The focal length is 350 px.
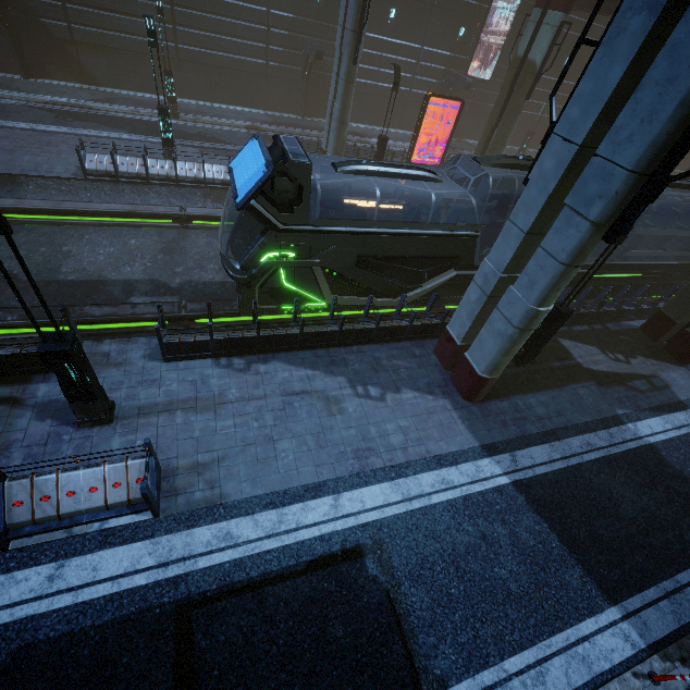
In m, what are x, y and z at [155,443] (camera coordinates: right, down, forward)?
(-4.22, 2.19, 7.76)

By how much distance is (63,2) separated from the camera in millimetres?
20946

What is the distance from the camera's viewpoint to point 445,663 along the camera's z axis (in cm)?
608

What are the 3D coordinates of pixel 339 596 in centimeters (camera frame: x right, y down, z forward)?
(-11, 465, 645)

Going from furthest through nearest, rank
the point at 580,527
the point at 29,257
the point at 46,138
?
the point at 46,138
the point at 29,257
the point at 580,527

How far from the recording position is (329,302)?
11.9m

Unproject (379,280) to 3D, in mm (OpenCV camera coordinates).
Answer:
(1118, -2105, 11310)

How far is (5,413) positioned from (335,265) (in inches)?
335

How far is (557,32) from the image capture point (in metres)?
17.9

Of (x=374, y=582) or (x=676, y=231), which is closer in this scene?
(x=374, y=582)

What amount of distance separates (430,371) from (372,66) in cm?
2830

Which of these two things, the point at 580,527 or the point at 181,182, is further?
the point at 181,182

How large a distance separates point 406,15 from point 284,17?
9214 mm

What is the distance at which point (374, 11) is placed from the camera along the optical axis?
25.2m

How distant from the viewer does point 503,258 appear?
8.47 metres

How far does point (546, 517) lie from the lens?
8317 mm

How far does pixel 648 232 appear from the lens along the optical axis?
14.0 metres

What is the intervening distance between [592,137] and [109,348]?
1188 cm

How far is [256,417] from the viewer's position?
342 inches

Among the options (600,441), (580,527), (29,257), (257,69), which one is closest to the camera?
(580,527)

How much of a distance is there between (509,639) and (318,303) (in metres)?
9.55

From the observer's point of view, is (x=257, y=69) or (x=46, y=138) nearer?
(x=46, y=138)

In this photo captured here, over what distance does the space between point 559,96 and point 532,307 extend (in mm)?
38485
